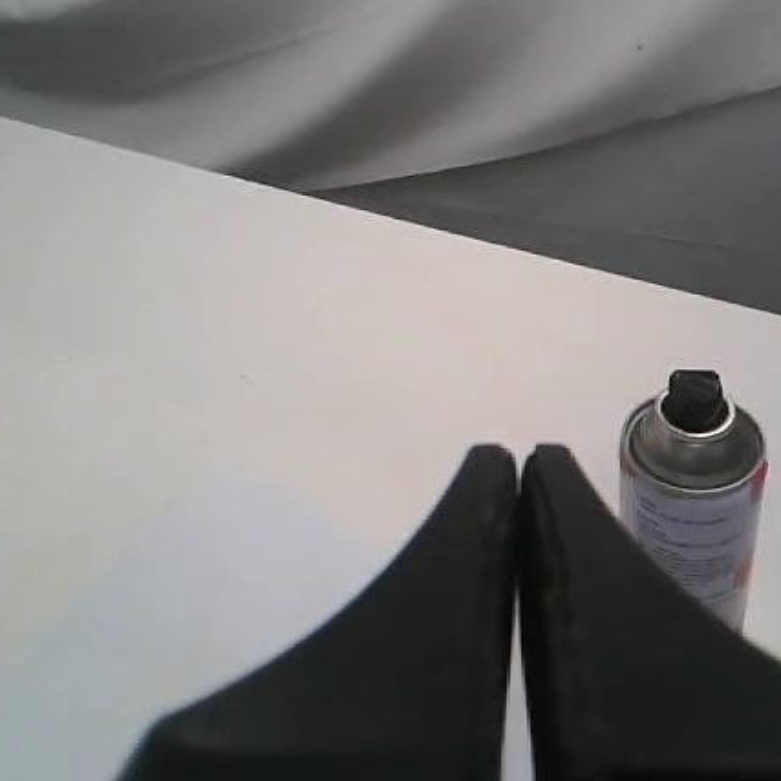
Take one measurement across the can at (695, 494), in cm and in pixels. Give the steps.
True size ≈ 5.7 cm
Edge pixels: (620, 483), (759, 505)
Apparent size = √((759 − 620)² + (505 − 483)²) = 141 px
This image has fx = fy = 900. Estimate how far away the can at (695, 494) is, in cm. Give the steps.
Depth = focal length × true size ÷ apparent size = 900 × 5.7 ÷ 141 = 36.4 cm
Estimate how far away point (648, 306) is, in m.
0.709
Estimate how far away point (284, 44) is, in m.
1.088
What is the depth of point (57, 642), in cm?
49.0
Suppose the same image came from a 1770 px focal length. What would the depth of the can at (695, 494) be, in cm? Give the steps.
Depth = focal length × true size ÷ apparent size = 1770 × 5.7 ÷ 141 = 71.6 cm
